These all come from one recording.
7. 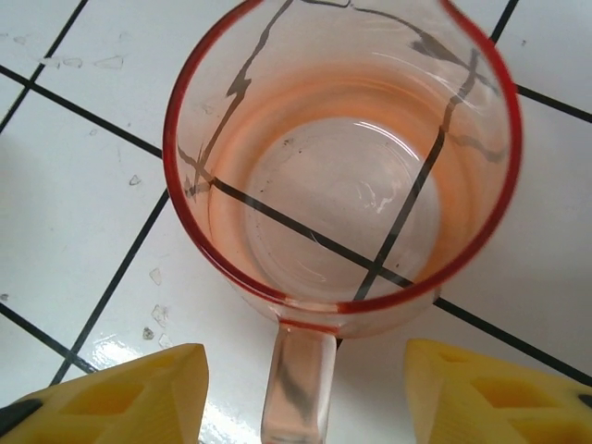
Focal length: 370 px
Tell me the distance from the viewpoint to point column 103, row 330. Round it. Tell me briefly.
16 centimetres or so.
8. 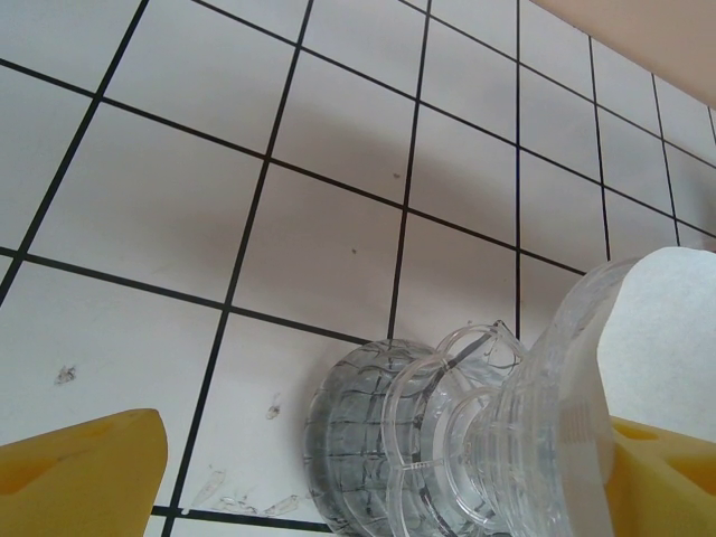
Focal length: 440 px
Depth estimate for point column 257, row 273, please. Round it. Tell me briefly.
Its depth is about 25 centimetres.
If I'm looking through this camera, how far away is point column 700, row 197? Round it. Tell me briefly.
47 centimetres, roughly.
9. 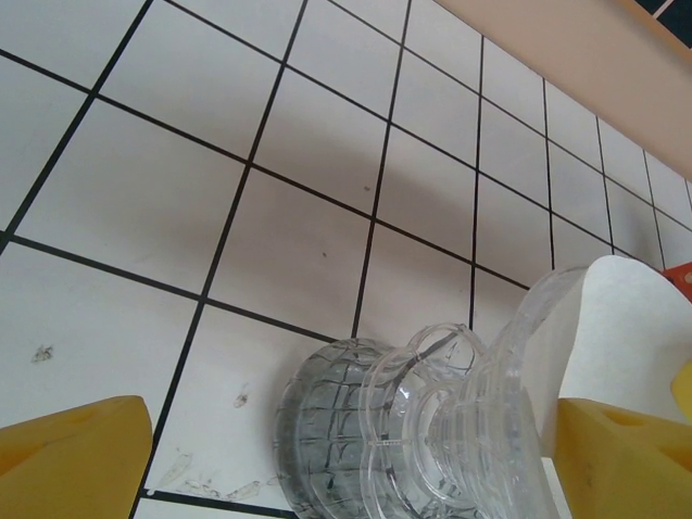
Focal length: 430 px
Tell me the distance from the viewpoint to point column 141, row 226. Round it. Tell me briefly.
I'd say 24 centimetres.
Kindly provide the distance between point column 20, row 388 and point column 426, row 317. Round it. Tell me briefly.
~24 centimetres
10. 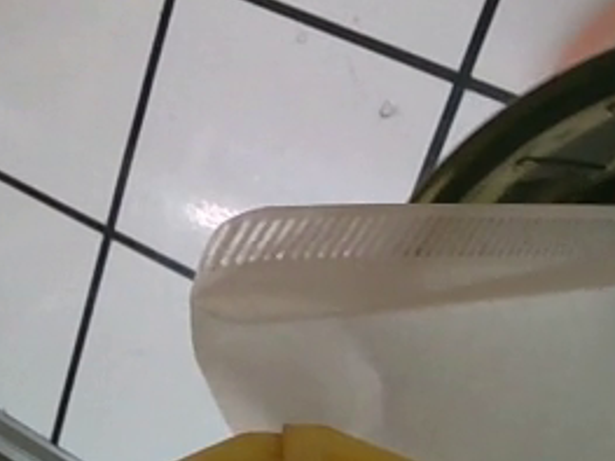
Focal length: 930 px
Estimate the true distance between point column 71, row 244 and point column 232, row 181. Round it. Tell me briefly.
Somewhere around 7 centimetres.
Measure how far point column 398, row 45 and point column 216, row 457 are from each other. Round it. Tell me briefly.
~21 centimetres
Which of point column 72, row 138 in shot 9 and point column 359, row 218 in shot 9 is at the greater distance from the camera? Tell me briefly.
That's point column 359, row 218 in shot 9.
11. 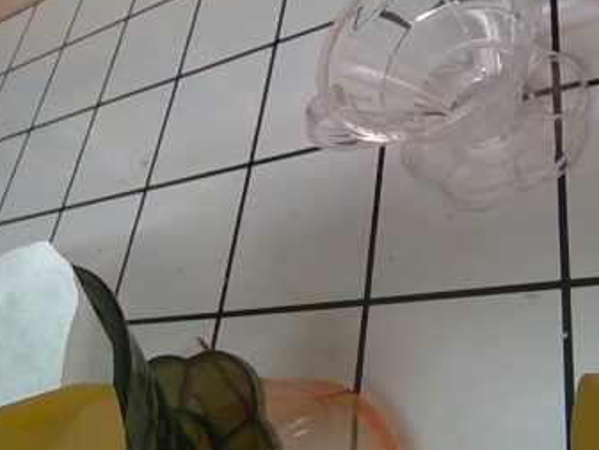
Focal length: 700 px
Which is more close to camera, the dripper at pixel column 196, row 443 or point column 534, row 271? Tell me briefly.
The dripper at pixel column 196, row 443, I think.
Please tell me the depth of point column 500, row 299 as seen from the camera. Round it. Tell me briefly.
Around 31 centimetres.
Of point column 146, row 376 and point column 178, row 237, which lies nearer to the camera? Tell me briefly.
Point column 146, row 376 is the nearer one.
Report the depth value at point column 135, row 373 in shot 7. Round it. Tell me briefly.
Roughly 7 centimetres.
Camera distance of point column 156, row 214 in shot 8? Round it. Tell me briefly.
It's 24 centimetres away.
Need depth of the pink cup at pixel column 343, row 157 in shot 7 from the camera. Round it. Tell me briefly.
Maybe 16 centimetres.
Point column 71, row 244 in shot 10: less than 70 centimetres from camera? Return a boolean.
true
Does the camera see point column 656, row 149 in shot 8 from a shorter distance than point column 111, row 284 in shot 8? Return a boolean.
false
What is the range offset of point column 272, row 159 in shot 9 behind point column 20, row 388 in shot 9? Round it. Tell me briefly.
Close to 11 centimetres.
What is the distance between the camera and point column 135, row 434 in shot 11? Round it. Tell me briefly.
I'd say 20 centimetres.
